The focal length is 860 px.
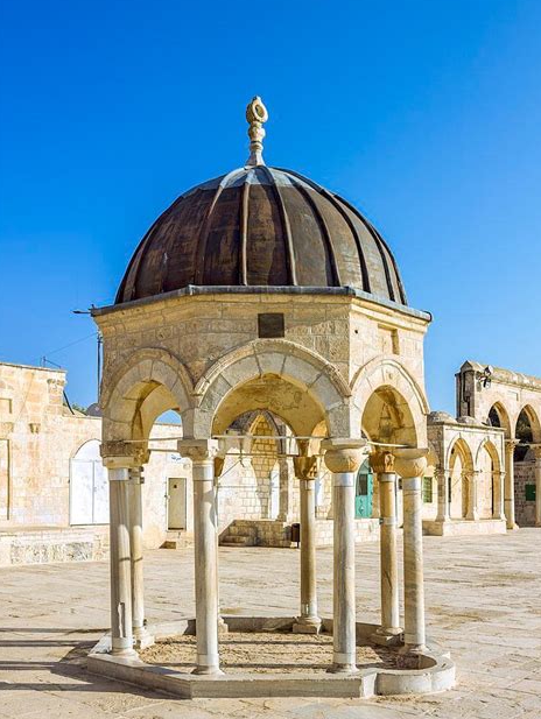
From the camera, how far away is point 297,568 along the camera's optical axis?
1864 centimetres

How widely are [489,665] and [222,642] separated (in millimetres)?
2893

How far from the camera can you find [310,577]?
1037 centimetres

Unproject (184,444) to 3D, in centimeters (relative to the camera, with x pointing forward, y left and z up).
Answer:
(768, 77, -76)

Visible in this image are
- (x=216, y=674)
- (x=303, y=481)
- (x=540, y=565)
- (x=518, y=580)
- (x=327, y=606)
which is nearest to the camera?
(x=216, y=674)

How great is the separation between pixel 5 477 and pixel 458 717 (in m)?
16.3

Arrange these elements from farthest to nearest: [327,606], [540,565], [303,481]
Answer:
[540,565] > [327,606] > [303,481]

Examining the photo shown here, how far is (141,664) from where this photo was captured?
25.4 feet

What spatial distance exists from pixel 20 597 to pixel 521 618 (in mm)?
7876

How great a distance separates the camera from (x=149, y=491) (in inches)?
959

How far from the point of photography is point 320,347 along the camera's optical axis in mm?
7945

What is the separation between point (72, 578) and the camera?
54.6ft

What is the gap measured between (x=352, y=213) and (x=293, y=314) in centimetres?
172

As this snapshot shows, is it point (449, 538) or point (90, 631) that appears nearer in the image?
point (90, 631)

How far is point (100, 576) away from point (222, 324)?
10610mm

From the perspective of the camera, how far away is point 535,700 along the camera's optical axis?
7293 millimetres

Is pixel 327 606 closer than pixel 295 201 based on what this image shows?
No

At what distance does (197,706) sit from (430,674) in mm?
2073

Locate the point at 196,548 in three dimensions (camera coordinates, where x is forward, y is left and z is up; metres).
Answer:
(7.60, 0.66, -1.68)

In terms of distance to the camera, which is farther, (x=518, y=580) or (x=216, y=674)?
(x=518, y=580)

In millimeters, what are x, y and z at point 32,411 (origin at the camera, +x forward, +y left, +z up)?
(21672, 6038, -1328)

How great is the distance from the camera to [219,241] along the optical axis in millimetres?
8133

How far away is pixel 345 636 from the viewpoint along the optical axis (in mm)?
7453
